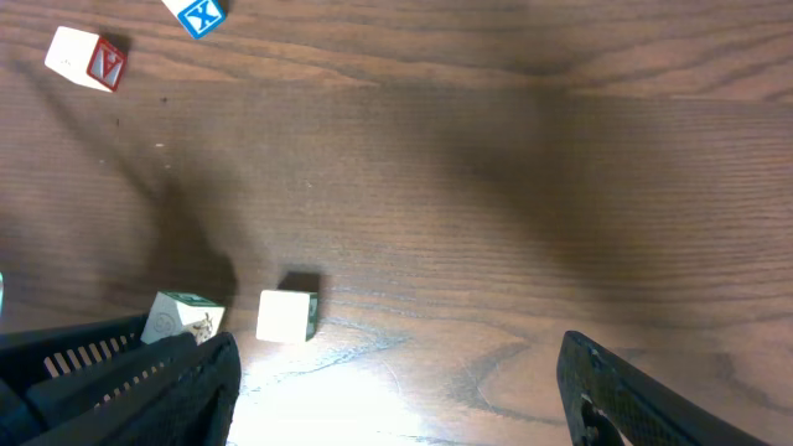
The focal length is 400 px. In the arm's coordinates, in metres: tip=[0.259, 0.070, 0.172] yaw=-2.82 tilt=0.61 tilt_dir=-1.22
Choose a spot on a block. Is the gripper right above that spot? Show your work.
Block: pixel (83, 57)
Spot straight below the gripper: (398, 321)
Gap right in the picture ~ -0.218 m
Gap up in the picture ~ 0.175 m
Picture right, in the arm's axes = (cos(yaw), sin(yaw)) = (cos(-2.82), sin(-2.82)) = (-0.949, -0.316)
Picture up, in the arm's axes = (-sin(yaw), cos(yaw)) = (0.316, -0.949)
Move = gap right * picture right + gap up * picture up = -0.218 * (-0.949, -0.316) + 0.175 * (0.316, -0.949) = (0.262, -0.097) m
New position = tip + move = (0.259, 0.070) + (0.262, -0.097) = (0.521, -0.027) m
Length of the move = sqrt(0.262**2 + (-0.097)**2) = 0.279 m
Lined up (within 0.02 m)? 0.279 >= 0.02, so no
